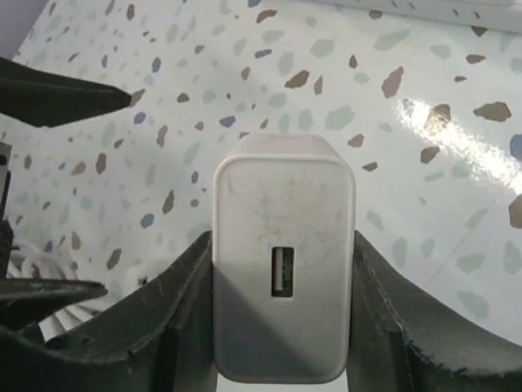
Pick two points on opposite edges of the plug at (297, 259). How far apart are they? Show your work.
Physical size ~ 3.0 cm
Opposite edges: (214, 256), (351, 261)
Apparent size = sqrt((351 - 214)**2 + (261 - 256)**2) = 137 px
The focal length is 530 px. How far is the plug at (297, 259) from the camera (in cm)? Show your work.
Depth = focal length * physical size / apparent size = 530 * 3.0 / 137 = 11.6 cm
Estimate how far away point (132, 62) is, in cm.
49.7
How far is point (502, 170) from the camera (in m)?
0.269
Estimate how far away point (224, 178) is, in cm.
11.4
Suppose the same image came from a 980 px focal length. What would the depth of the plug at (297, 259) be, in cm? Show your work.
Depth = focal length * physical size / apparent size = 980 * 3.0 / 137 = 21.5 cm
